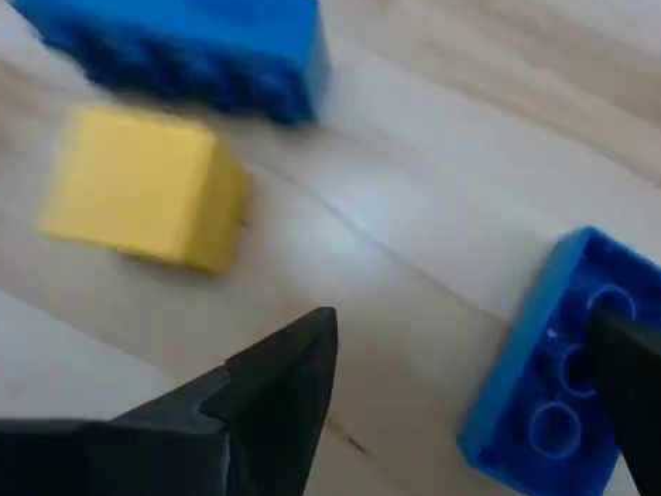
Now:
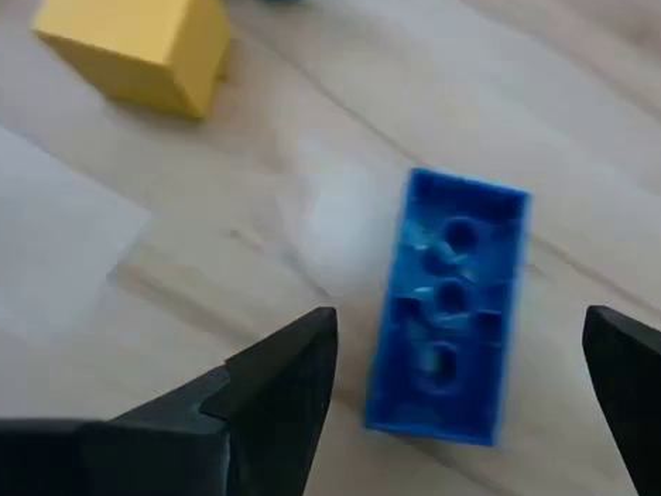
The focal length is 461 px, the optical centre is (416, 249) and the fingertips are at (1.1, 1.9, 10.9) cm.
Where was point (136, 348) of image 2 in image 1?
out of view
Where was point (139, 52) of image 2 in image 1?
[145, 247]
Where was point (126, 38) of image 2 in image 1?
[132, 230]
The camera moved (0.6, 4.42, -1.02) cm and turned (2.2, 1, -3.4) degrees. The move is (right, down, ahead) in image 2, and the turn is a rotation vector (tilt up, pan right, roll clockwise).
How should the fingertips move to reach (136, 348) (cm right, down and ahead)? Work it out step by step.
Same point in image 1: out of view, so can't triangulate
Depth: about 12.1 cm
Right of the camera: about -7.5 cm
Down from the camera: about 2.6 cm
From the fingertips = (right, down, depth) - fingertips = (-7.5, 2.6, 12.1) - (1.1, 1.9, 10.9) = (-8.6, 0.7, 1.2) cm
If I closed now, would that point be between the fingertips? no
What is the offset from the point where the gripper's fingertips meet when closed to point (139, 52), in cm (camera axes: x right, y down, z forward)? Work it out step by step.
Same point in image 1: (145, 247)
Lens distortion: small
With the camera's turn undone = (145, 247) rotated by (-2.2, -1, 3.4) degrees = (134, 248)
Parallax in y = 248 - 52 = 196 px
Pixels from centre = 248 - 249 = -1 px
Depth = (focal length * move down - pixels from centre * move ahead) / parallax = (461 * 4.42 - (-1) * (-1.02)) / 196 = (2037.62 - 1.02) / 196 = 2036.6 / 196 = 10.4 cm
Right of the camera: about -6.4 cm
Down from the camera: about -4.5 cm
From the fingertips = (right, down, depth) - fingertips = (-6.4, -4.5, 10.4) - (1.1, 1.9, 10.9) = (-7.5, -6.4, -0.5) cm
If I closed now, would that point be between the fingertips? no
